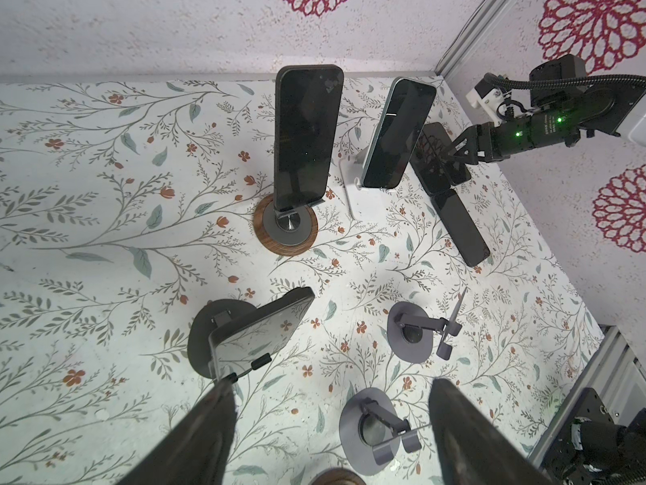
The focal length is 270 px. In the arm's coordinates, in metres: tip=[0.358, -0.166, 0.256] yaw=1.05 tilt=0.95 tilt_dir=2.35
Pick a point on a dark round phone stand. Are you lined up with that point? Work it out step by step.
Dark round phone stand: pixel (199, 352)
Going straight down, the gripper lands at: (254, 383)
Offset right in the image ~ -0.062 m
Offset up in the image ~ 0.029 m
Image right, in the arm's axes = (cos(yaw), sin(yaw)) = (cos(1.05), sin(1.05)) = (0.498, 0.867)
Image up, in the arm's axes = (-sin(yaw), cos(yaw)) = (-0.867, 0.498)
Move = offset right * image right + offset up * image up = -0.062 * (0.498, 0.867) + 0.029 * (-0.867, 0.498) = (-0.056, -0.039) m
Target = tip + move = (0.358, -0.166) + (-0.056, -0.039) = (0.302, -0.205) m
Distance to move = sqrt((-0.056)**2 + (-0.039)**2) = 0.068 m
Lined up (within 0.02 m)? 0.068 >= 0.02, so no
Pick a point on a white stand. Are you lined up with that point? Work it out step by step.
White stand: pixel (369, 201)
Going straight down, the gripper lands at: (254, 383)
Offset right in the image ~ 0.158 m
Offset up in the image ~ 0.260 m
Image right, in the arm's axes = (cos(yaw), sin(yaw)) = (cos(1.05), sin(1.05)) = (0.498, 0.867)
Image up, in the arm's axes = (-sin(yaw), cos(yaw)) = (-0.867, 0.498)
Move = offset right * image right + offset up * image up = 0.158 * (0.498, 0.867) + 0.260 * (-0.867, 0.498) = (-0.147, 0.266) m
Target = tip + move = (0.358, -0.166) + (-0.147, 0.266) = (0.211, 0.100) m
Distance to move = sqrt((-0.147)**2 + 0.266**2) = 0.304 m
Lined up (within 0.02 m)? 0.304 >= 0.02, so no
